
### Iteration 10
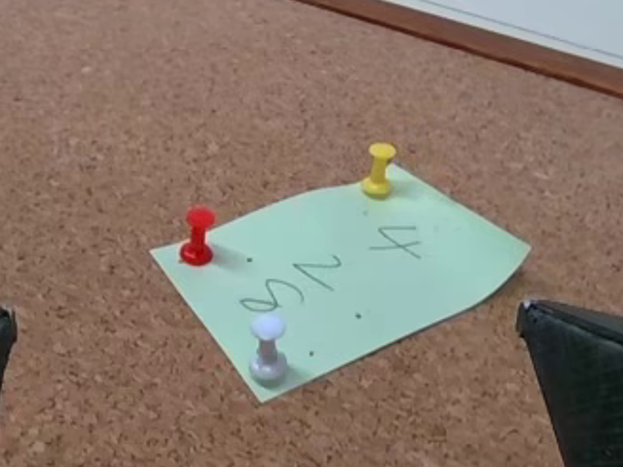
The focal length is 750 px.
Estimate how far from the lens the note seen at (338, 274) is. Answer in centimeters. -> about 17.5 centimeters
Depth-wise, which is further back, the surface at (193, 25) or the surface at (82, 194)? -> the surface at (193, 25)
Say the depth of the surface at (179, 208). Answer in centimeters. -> about 18.8 centimeters

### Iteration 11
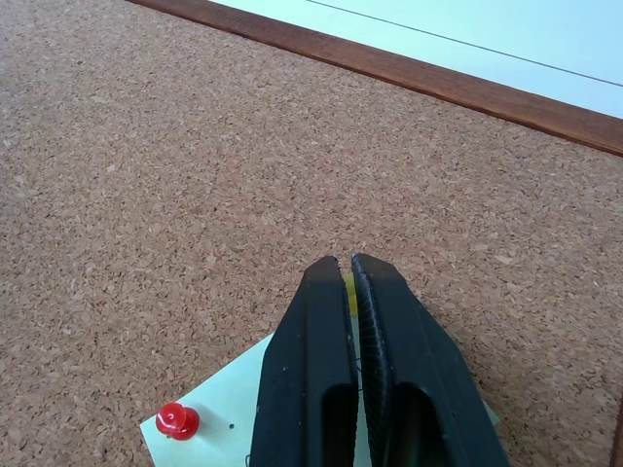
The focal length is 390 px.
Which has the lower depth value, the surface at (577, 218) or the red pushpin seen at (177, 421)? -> the red pushpin seen at (177, 421)

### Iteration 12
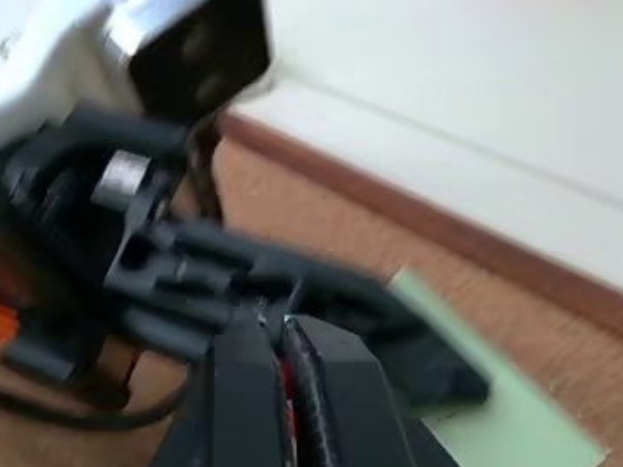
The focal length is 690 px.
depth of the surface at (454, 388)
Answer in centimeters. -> about 12.9 centimeters
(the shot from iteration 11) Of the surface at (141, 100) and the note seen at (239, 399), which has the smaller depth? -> the note seen at (239, 399)
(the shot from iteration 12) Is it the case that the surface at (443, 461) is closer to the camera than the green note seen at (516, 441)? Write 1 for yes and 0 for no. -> 1
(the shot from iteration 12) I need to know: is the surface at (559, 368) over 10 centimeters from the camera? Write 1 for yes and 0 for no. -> 1
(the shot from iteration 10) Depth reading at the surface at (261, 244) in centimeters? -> about 18.0 centimeters
